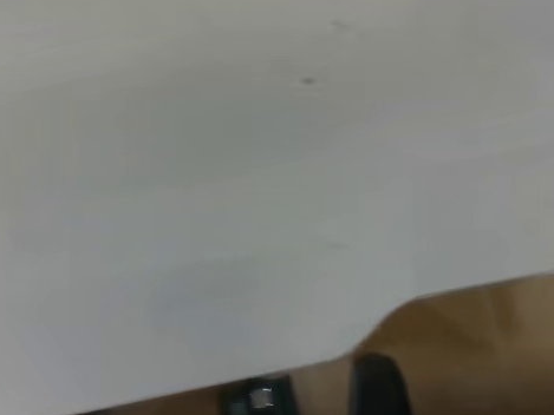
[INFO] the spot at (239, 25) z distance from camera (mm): 431
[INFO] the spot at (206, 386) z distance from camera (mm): 384
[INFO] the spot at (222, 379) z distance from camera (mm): 384
